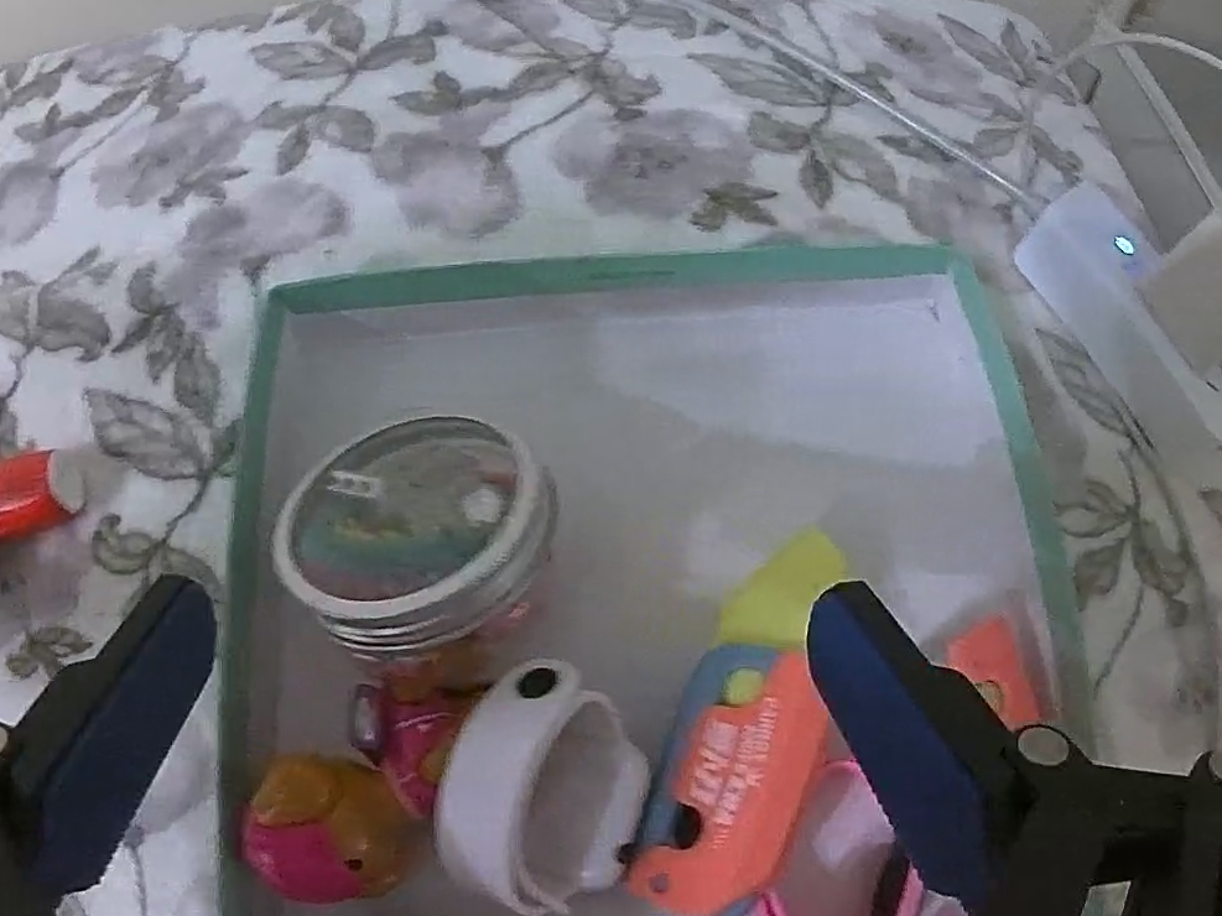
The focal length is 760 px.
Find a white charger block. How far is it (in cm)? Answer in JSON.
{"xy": [1086, 260], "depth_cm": 21.9}
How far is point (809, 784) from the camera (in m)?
0.15
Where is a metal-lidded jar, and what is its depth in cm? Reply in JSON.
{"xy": [412, 540], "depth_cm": 17.4}
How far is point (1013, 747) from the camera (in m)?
0.06
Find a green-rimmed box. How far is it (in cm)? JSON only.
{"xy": [708, 406], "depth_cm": 23.0}
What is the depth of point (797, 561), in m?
0.18
